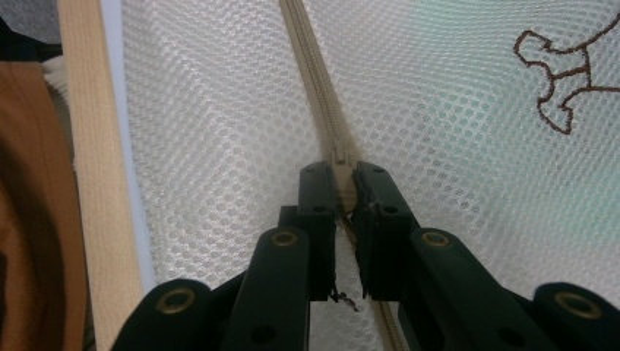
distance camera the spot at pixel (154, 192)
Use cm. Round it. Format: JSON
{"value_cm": 13}
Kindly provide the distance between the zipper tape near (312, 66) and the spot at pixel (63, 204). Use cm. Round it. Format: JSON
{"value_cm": 16}
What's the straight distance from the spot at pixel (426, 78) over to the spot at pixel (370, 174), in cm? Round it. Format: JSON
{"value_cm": 7}
